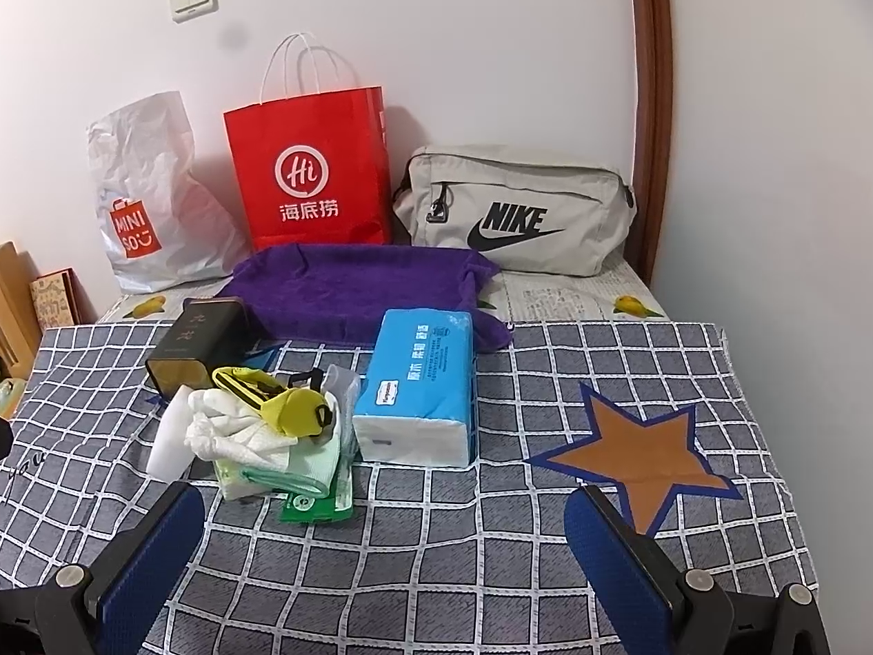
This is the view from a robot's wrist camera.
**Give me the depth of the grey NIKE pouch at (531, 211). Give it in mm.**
555 millimeters

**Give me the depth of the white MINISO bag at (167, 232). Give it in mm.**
572 millimeters

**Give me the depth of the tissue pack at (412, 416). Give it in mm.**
312 millimeters

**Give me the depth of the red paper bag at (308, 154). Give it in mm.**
568 millimeters

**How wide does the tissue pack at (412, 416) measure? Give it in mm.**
84 millimeters

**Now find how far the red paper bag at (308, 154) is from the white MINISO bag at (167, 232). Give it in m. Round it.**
0.25 meters

